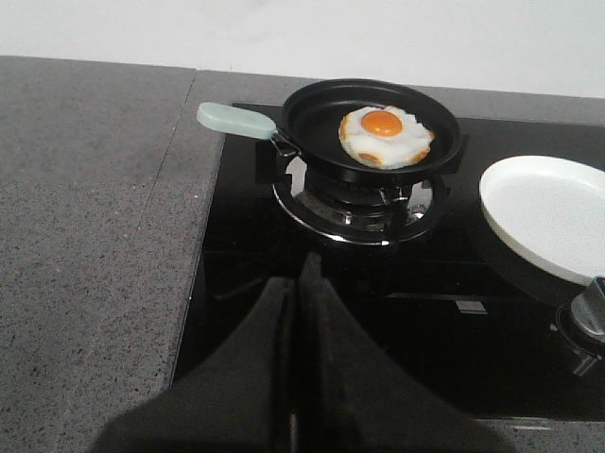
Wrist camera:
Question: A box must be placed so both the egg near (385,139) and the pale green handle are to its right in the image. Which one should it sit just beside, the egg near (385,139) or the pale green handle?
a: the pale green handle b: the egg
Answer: a

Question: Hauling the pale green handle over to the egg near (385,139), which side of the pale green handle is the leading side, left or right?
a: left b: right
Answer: b

